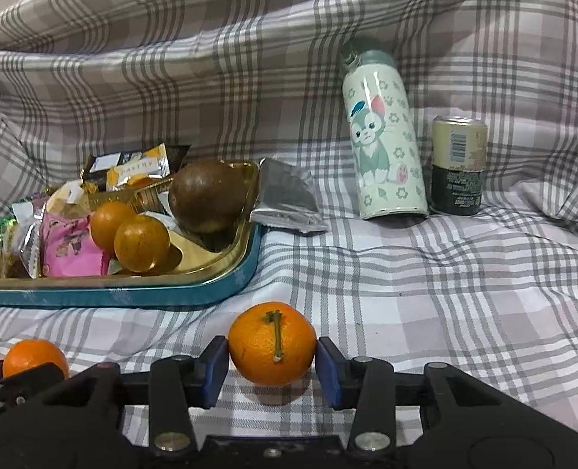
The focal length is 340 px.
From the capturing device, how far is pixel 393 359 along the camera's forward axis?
182 millimetres

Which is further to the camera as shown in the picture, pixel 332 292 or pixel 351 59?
pixel 351 59

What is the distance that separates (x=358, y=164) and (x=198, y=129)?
0.203m

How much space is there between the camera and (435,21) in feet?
0.937

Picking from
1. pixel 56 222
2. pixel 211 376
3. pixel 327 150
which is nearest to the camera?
pixel 211 376

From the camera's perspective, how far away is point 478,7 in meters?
0.252

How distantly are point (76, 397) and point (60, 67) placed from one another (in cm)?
38.5

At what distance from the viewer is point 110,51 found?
12.37 inches

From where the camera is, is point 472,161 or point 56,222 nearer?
point 56,222

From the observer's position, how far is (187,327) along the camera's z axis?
7.89 inches

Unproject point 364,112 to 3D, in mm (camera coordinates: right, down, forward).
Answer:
(71, -115, 302)

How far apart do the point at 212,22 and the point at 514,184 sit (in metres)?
0.380

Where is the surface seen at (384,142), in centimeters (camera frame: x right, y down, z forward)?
(8.5, -8.3, 29.0)

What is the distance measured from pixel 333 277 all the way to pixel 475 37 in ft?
0.958

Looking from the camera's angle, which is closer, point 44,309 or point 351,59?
point 44,309

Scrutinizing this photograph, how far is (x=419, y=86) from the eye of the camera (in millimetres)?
330

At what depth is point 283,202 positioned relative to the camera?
0.297 metres

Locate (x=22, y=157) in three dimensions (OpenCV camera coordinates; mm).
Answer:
(-359, -113, 352)

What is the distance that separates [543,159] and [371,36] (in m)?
0.225

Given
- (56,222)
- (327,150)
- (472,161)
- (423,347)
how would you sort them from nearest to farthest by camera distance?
(423,347) → (56,222) → (472,161) → (327,150)

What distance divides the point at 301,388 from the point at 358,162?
0.688 feet

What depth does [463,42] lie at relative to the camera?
0.286 meters

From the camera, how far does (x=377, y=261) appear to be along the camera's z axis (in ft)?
0.828
